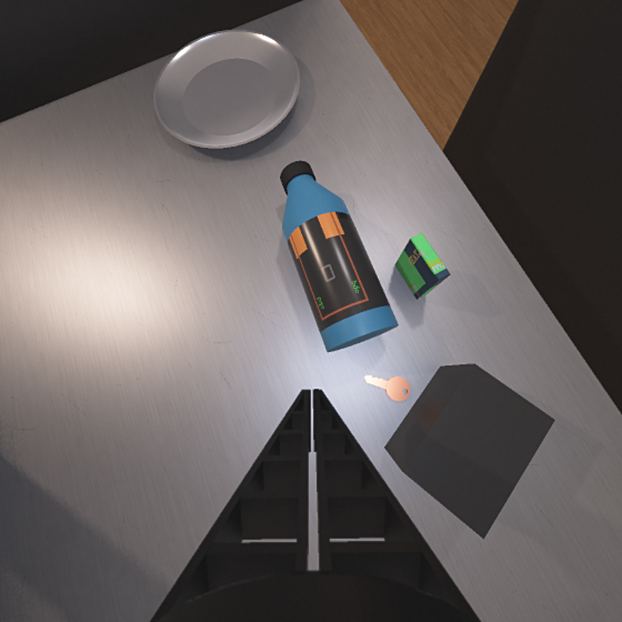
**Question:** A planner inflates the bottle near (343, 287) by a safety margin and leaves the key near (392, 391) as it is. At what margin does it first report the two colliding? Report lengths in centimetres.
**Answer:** 3

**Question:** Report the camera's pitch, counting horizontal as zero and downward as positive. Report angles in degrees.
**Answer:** 76

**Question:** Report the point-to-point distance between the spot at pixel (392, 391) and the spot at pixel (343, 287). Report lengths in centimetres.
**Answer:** 10

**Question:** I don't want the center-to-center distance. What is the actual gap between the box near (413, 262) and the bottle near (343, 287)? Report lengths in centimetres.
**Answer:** 3

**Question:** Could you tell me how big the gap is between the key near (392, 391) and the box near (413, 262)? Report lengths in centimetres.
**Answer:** 7

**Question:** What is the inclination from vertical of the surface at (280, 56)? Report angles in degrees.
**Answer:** 63

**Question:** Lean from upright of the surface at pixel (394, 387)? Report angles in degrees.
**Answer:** 90

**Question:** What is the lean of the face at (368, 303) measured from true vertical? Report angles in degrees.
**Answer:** 72

